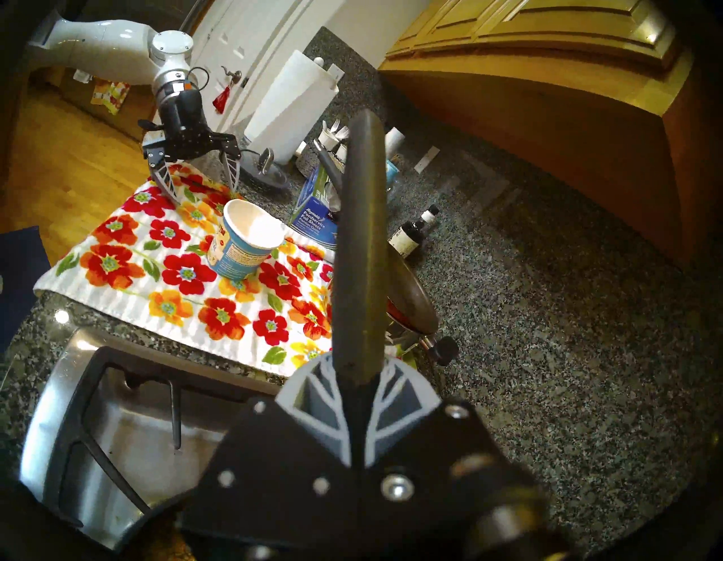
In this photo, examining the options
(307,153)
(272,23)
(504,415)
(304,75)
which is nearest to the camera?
(504,415)

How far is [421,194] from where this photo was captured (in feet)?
3.10

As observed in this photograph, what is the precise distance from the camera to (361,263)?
97 millimetres

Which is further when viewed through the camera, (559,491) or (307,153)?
(307,153)

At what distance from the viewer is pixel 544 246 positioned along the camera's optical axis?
1.628 feet

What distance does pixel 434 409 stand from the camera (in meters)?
0.07

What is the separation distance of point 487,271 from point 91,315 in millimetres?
654

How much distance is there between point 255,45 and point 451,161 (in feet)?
3.94

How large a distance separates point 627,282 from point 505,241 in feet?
0.86

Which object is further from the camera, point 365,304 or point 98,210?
point 98,210

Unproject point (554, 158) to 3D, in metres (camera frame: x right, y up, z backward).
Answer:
(0.375, 0.225, -0.465)

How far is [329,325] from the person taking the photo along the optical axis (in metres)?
0.45

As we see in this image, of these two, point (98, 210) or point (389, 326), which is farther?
point (98, 210)

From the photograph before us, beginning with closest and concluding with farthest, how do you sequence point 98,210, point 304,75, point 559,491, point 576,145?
point 559,491 < point 576,145 < point 304,75 < point 98,210

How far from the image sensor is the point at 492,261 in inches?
22.99

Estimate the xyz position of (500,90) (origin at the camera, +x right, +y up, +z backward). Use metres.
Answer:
(0.242, 0.314, -0.409)

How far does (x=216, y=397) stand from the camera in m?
0.25

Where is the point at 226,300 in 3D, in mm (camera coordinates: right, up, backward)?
(-172, -30, -352)

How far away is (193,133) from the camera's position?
0.38 meters

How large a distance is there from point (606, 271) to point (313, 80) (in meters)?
0.75

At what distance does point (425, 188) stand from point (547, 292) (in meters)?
0.60

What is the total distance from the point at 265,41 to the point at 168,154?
1.27m

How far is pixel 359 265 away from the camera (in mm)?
97
